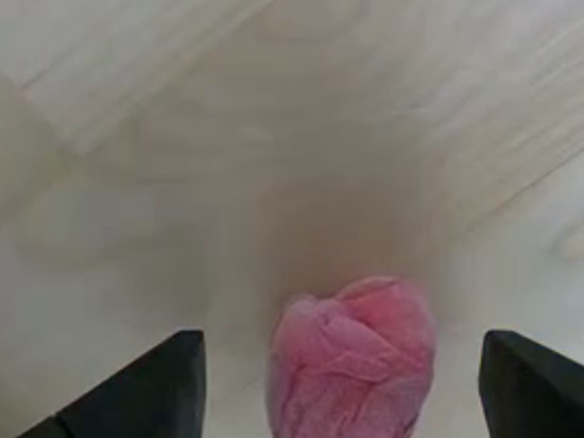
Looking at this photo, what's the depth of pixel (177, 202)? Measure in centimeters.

roughly 10.9cm

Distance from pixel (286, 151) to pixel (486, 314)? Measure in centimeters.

roughly 4.4cm

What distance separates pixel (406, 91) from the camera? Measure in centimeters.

roughly 10.5cm

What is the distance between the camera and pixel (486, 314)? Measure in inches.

roughly 4.7in

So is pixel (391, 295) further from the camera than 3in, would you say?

yep

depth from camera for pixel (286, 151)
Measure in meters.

roughly 0.107m

